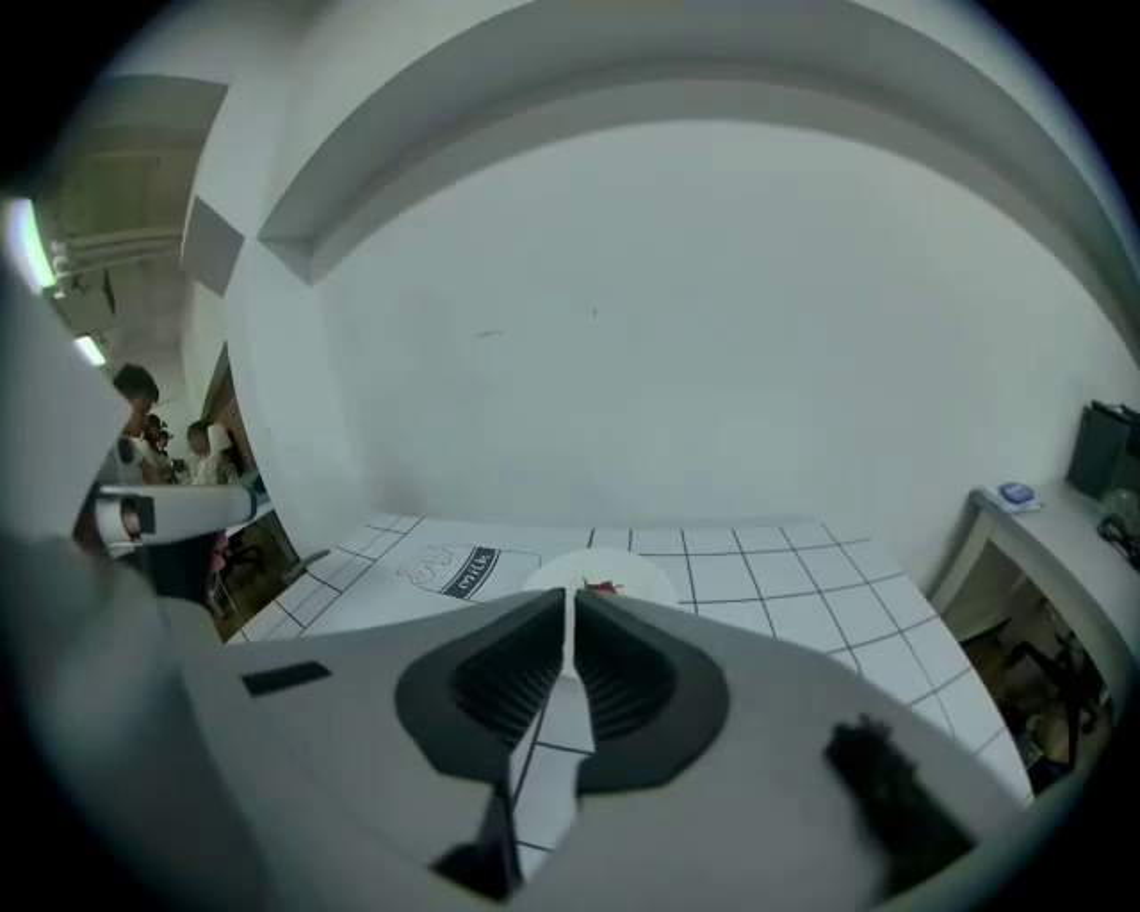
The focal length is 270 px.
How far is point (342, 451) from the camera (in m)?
0.626
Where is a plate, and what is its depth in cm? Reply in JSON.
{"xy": [645, 576], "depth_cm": 25.6}
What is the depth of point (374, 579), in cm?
27.9
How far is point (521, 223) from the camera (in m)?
0.323
